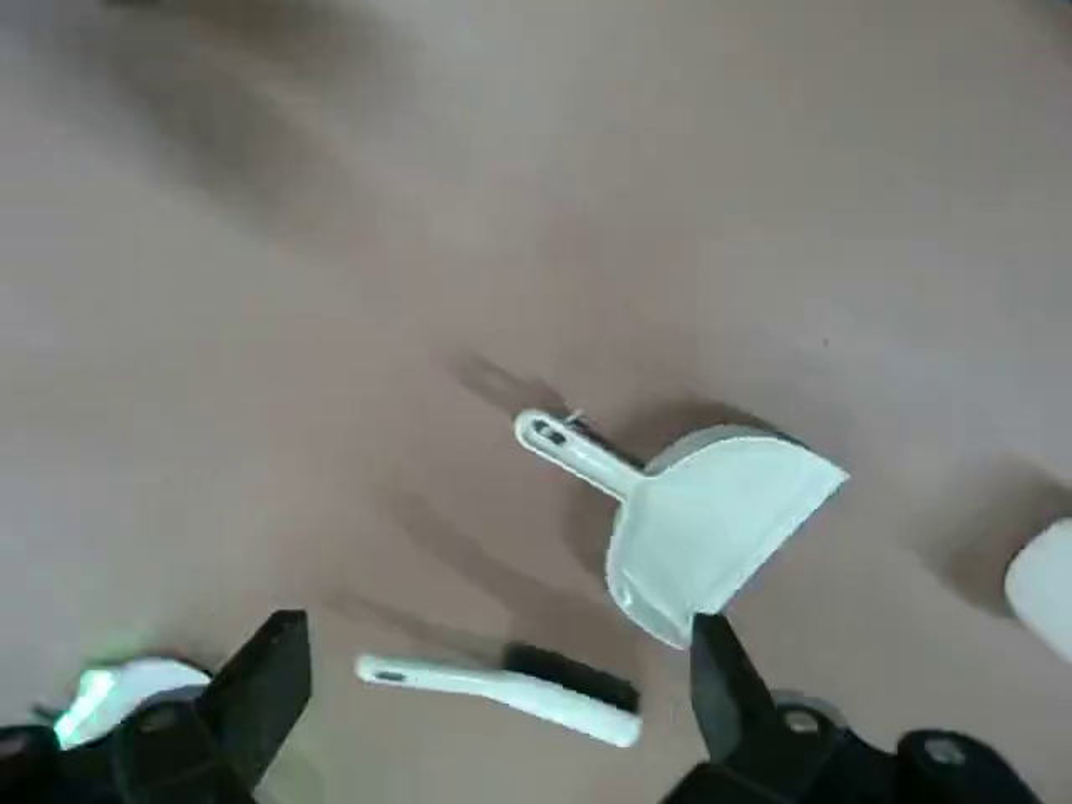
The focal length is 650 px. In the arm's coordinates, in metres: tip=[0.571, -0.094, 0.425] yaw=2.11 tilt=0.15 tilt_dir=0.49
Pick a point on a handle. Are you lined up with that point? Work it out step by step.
Handle: at (541, 434)
Going straight down, the gripper lands at: (541, 336)
Gap right in the image ≈ 0.001 m
Gap up in the image ≈ -0.075 m
Image right, in the arm's axes = (cos(yaw), sin(yaw)) = (cos(2.11), sin(2.11)) = (-0.513, 0.858)
Image up, in the arm's axes = (-sin(yaw), cos(yaw)) = (-0.858, -0.513)
Move = gap right × image right + gap up × image up = 0.001 × (-0.513, 0.858) + (-0.075) × (-0.858, -0.513) = (0.064, 0.039) m
New position = tip + move = (0.571, -0.094) + (0.064, 0.039) = (0.635, -0.055) m
Distance to move = √(0.064² + 0.039²) = 0.075 m
Lined up (within 0.02 m)? 0.075 ≥ 0.02, so no
